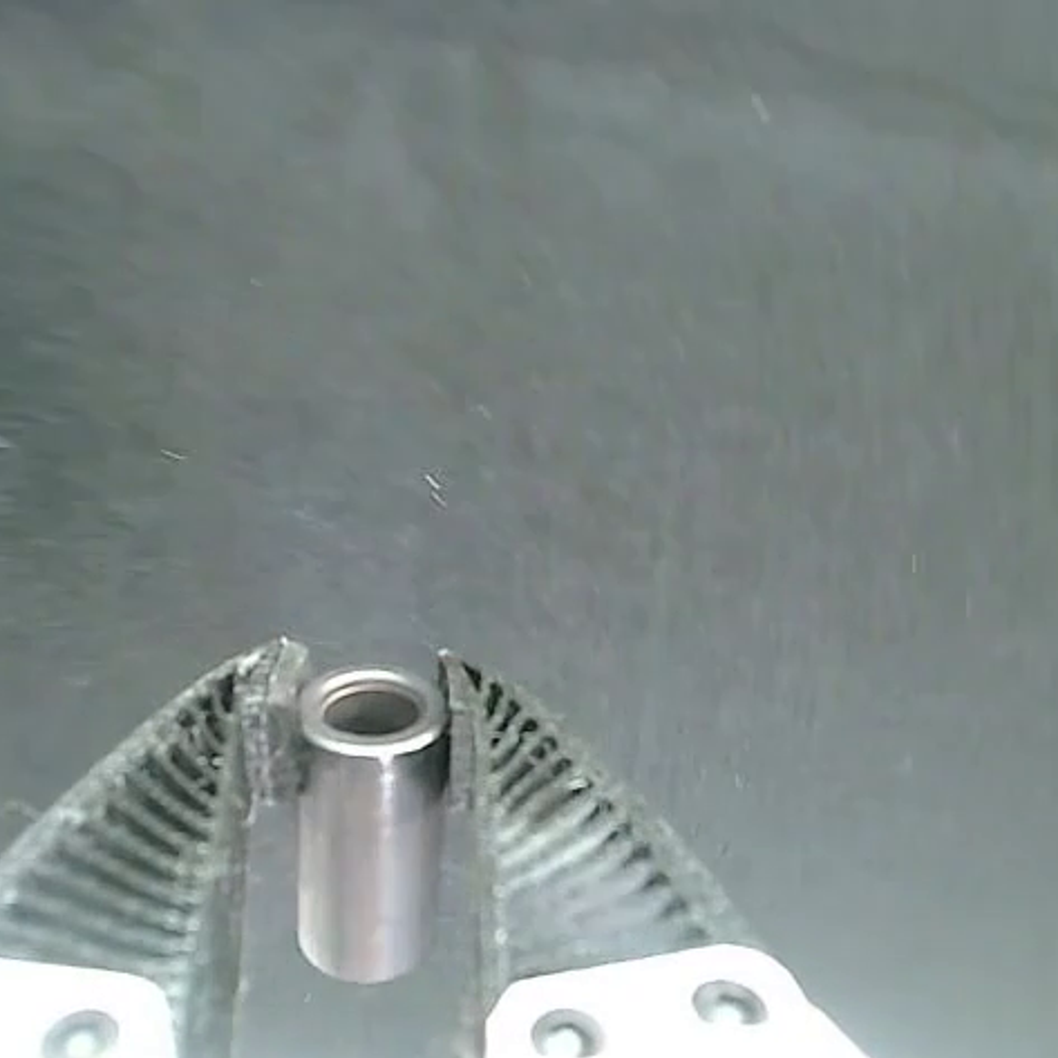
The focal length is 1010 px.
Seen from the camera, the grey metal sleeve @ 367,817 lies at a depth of 11.7cm.
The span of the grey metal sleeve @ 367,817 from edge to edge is 1.7cm.
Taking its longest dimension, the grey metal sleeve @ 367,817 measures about 3.9cm.
